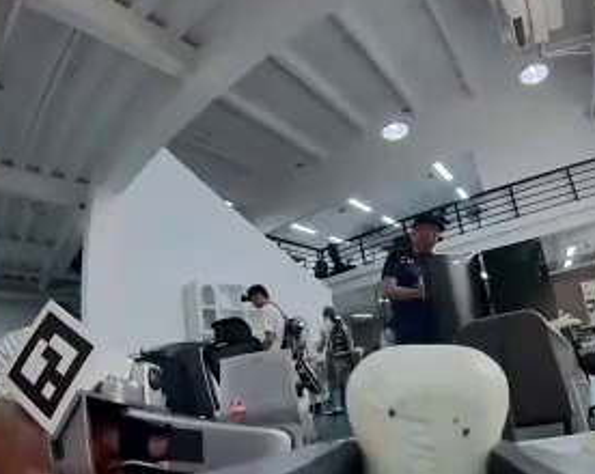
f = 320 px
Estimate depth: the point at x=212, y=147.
The camera is 803.0 cm from the point at x=212, y=147.
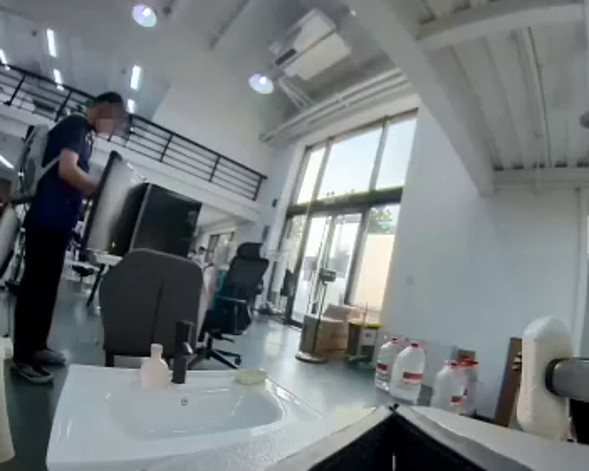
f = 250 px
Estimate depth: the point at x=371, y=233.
The camera is 411.0 cm from the point at x=371, y=233.
